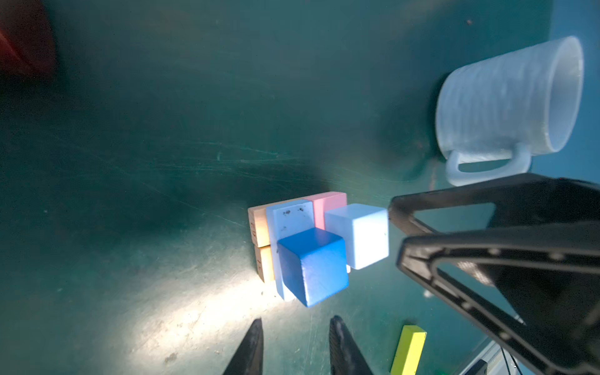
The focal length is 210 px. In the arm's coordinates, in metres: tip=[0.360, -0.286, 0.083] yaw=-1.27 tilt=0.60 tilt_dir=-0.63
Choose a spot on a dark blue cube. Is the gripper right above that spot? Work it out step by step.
Dark blue cube: pixel (313, 266)
Spot straight below the gripper: (247, 270)
Offset right in the picture ≈ 0.019 m
Offset up in the picture ≈ 0.019 m
Picture right, in the arm's axes = (cos(yaw), sin(yaw)) = (cos(-1.27), sin(-1.27)) = (0.296, -0.955)
Picture up, in the arm's axes = (-sin(yaw), cos(yaw)) = (0.955, 0.296)
Move = offset right × picture right + offset up × picture up = 0.019 × (0.296, -0.955) + 0.019 × (0.955, 0.296) = (0.024, -0.013) m
Goal = tip + move = (0.360, -0.286) + (0.024, -0.013) = (0.384, -0.299) m
Distance to move = √(0.024² + (-0.013)²) = 0.027 m
Lined up (within 0.02 m)? 0.027 ≥ 0.02, so no
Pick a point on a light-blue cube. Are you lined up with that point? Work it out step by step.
Light-blue cube: pixel (358, 233)
Spot straight below the gripper: (247, 270)
Offset right in the picture ≈ 0.049 m
Offset up in the picture ≈ 0.033 m
Picture right, in the arm's axes = (cos(yaw), sin(yaw)) = (cos(-1.27), sin(-1.27)) = (0.296, -0.955)
Picture up, in the arm's axes = (-sin(yaw), cos(yaw)) = (0.955, 0.296)
Move = offset right × picture right + offset up × picture up = 0.049 × (0.296, -0.955) + 0.033 × (0.955, 0.296) = (0.046, -0.037) m
Goal = tip + move = (0.360, -0.286) + (0.046, -0.037) = (0.406, -0.323) m
Distance to move = √(0.046² + (-0.037)²) = 0.059 m
Lined up (within 0.02 m)? 0.059 ≥ 0.02, so no
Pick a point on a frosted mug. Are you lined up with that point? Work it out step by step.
Frosted mug: pixel (507, 104)
Spot straight below the gripper: (247, 270)
Offset right in the picture ≈ 0.211 m
Offset up in the picture ≈ 0.123 m
Picture right, in the arm's axes = (cos(yaw), sin(yaw)) = (cos(-1.27), sin(-1.27)) = (0.296, -0.955)
Picture up, in the arm's axes = (-sin(yaw), cos(yaw)) = (0.955, 0.296)
Move = offset right × picture right + offset up × picture up = 0.211 × (0.296, -0.955) + 0.123 × (0.955, 0.296) = (0.180, -0.165) m
Goal = tip + move = (0.360, -0.286) + (0.180, -0.165) = (0.540, -0.451) m
Distance to move = √(0.180² + (-0.165)²) = 0.244 m
Lined up (within 0.02 m)? 0.244 ≥ 0.02, so no
